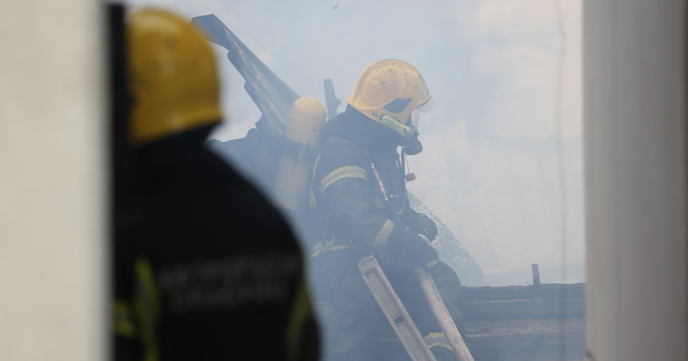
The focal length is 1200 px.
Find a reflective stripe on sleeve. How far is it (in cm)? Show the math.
Position in the image: (343, 175)
Endpoints: (320, 182), (364, 169)
Apparent size = √((364 − 320)² + (182 − 169)²) = 46 px
Physical size ≈ 15.2 cm
Distance = focal length × physical size ÷ apparent size = 1200 × 15.2 ÷ 46 = 396.5 cm
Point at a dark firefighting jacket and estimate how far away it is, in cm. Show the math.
Position in the image: (363, 193)
Endpoints: (336, 117), (391, 258)
Apparent size = √((391 − 336)² + (258 − 117)²) = 151 px
Physical size ≈ 50.8 cm
Distance = focal length × physical size ÷ apparent size = 1200 × 50.8 ÷ 151 = 403.7 cm
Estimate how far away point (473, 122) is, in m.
4.326
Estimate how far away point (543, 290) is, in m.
4.224
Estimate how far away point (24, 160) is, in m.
1.821
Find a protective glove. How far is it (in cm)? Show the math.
Position in the image: (414, 251)
Endpoints: (388, 250), (437, 254)
Apparent size = √((437 − 388)² + (254 − 250)²) = 49 px
Physical size ≈ 16.5 cm
Distance = focal length × physical size ÷ apparent size = 1200 × 16.5 ÷ 49 = 404.1 cm
